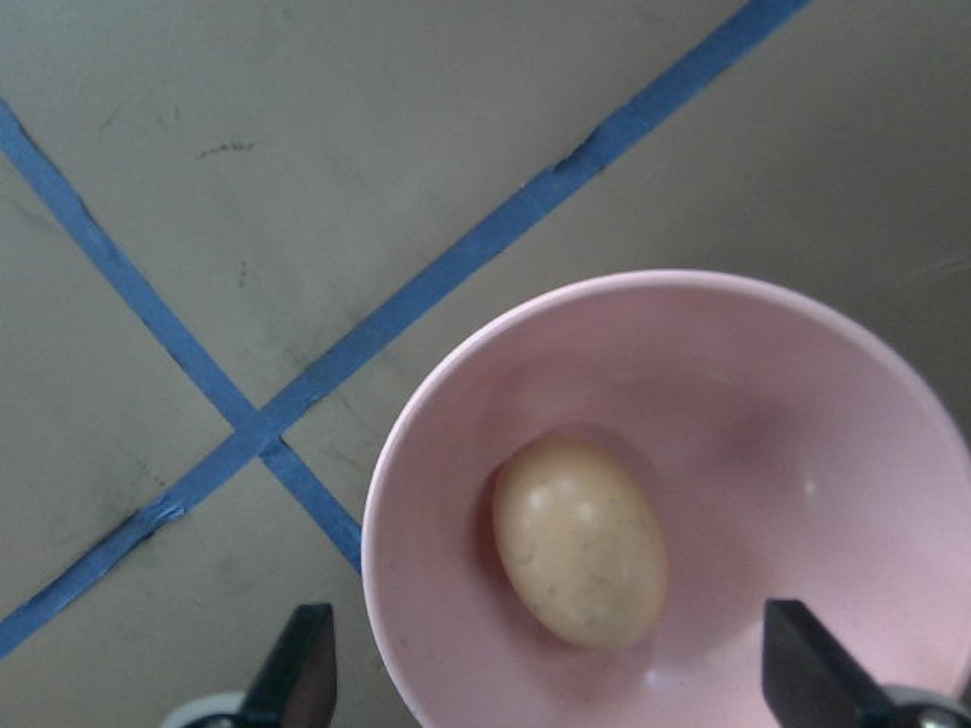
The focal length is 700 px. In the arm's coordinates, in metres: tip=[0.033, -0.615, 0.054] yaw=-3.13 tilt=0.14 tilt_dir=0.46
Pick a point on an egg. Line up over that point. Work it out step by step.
Egg: pixel (574, 524)
Where the gripper would land: (547, 582)
Gap right in the picture: about 0.006 m
Gap up in the picture: about 0.015 m
Picture right, in the arm's axes = (cos(yaw), sin(yaw)) = (cos(-3.13), sin(-3.13)) = (-1.000, -0.012)
Picture up, in the arm's axes = (-sin(yaw), cos(yaw)) = (0.012, -1.000)
Move = gap right * picture right + gap up * picture up = 0.006 * (-1.000, -0.012) + 0.015 * (0.012, -1.000) = (-0.006, -0.015) m
Goal = tip + move = (0.033, -0.615) + (-0.006, -0.015) = (0.027, -0.630) m
Distance to move = sqrt((-0.006)^2 + (-0.015)^2) = 0.016 m
Lined up before moving (within 0.02 m)? 0.016 < 0.02, so yes
